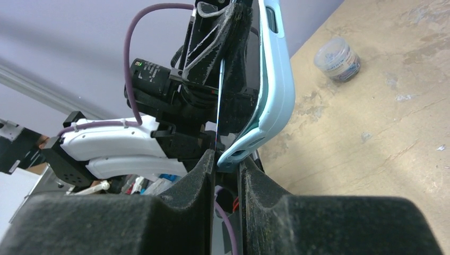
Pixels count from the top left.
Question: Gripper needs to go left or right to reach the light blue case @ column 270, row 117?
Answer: right

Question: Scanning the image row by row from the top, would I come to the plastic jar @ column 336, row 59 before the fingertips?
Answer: yes

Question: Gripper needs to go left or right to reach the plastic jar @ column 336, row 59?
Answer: right

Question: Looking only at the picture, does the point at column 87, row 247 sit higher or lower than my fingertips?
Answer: lower

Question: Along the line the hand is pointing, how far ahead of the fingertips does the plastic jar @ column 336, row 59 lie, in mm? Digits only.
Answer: 241

